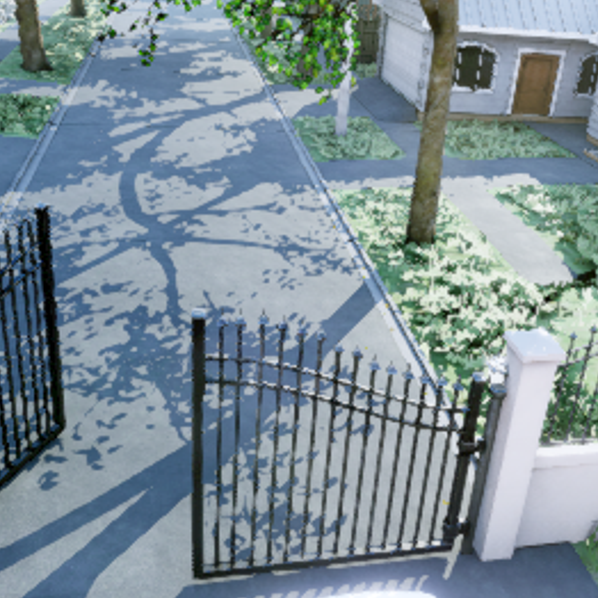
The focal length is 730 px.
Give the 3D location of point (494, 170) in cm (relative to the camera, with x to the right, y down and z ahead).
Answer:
(542, -360, 1958)

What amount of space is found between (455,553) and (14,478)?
4889 mm

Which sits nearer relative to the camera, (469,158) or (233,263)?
(233,263)

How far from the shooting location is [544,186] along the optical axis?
728 inches

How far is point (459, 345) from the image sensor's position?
11.4m

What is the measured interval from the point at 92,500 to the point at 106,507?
0.63 ft

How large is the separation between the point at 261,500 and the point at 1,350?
4748mm

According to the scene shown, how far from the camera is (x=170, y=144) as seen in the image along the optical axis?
20.1 metres

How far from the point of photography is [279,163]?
63.6 ft

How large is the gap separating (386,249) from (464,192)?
13.9ft

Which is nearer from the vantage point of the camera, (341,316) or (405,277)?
(341,316)

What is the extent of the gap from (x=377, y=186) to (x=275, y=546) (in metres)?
11.8

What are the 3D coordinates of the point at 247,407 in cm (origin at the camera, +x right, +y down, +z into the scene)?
(-64, 139, 986)

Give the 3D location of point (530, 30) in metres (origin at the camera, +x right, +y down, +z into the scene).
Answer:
(7.55, -8.74, 22.61)

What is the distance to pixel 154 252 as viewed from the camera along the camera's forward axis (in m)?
14.0

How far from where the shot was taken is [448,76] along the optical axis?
13213 millimetres

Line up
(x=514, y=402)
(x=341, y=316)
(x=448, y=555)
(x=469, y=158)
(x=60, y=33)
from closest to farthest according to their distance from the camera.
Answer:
(x=514, y=402)
(x=448, y=555)
(x=341, y=316)
(x=469, y=158)
(x=60, y=33)

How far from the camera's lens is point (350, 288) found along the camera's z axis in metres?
13.1

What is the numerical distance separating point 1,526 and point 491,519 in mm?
5007

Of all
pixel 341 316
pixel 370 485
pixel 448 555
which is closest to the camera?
pixel 448 555

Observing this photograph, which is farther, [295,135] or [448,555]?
[295,135]

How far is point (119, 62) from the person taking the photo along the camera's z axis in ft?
98.3

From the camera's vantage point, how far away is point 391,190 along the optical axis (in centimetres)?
1777
